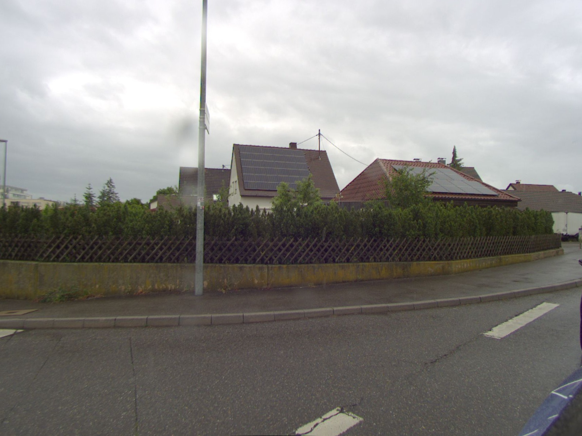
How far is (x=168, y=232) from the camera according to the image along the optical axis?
7842 millimetres

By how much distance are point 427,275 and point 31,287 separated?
29.9ft

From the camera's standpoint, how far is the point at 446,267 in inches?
372

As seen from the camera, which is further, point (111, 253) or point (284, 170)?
point (284, 170)

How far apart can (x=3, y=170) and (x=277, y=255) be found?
2954cm

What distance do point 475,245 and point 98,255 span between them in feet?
32.1

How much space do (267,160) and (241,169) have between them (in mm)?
2749

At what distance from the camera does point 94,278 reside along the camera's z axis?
7.59m

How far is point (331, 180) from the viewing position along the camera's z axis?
33.6m

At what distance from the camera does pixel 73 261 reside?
25.3 feet

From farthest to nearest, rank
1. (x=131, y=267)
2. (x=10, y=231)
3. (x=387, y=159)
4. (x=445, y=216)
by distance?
(x=387, y=159) → (x=445, y=216) → (x=10, y=231) → (x=131, y=267)

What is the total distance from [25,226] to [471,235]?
11813 millimetres

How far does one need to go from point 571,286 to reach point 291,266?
6356 millimetres

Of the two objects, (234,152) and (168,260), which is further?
(234,152)

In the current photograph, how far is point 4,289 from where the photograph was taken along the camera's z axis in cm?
775

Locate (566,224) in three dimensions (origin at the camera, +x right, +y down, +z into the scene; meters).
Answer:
(23.15, 0.49, 31.66)

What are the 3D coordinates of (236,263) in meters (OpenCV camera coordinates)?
(-1.19, 0.94, 7.76)

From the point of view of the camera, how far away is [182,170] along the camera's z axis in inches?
2041

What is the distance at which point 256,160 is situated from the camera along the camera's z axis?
32.5 meters

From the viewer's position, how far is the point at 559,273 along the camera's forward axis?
377 inches

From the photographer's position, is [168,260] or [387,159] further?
[387,159]

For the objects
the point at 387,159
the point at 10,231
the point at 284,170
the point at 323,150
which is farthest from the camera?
the point at 323,150

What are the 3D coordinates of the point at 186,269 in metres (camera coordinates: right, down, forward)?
(-2.26, 1.06, 7.68)
